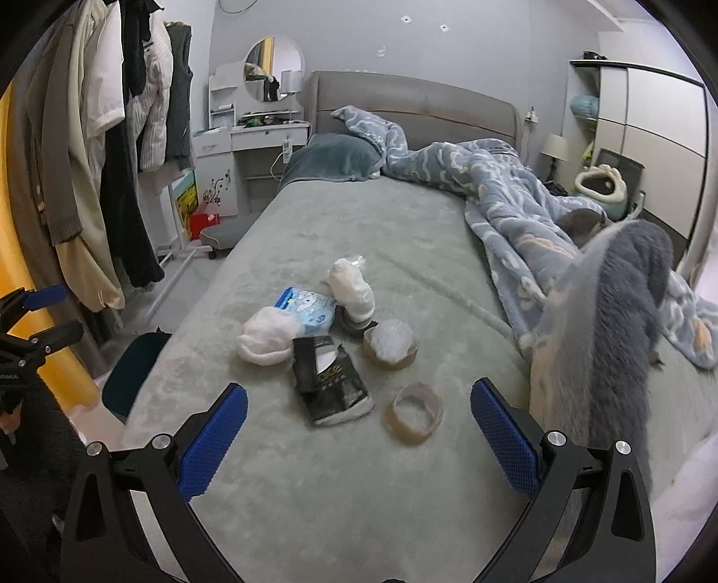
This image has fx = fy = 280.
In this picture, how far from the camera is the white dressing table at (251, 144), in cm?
140.2 cm

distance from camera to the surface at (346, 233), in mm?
548 mm

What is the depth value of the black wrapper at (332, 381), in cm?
22.9 cm

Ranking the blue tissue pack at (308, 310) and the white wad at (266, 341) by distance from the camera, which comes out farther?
the blue tissue pack

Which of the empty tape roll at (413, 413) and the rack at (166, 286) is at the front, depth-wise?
the empty tape roll

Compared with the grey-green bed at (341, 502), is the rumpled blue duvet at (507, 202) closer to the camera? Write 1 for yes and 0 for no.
0

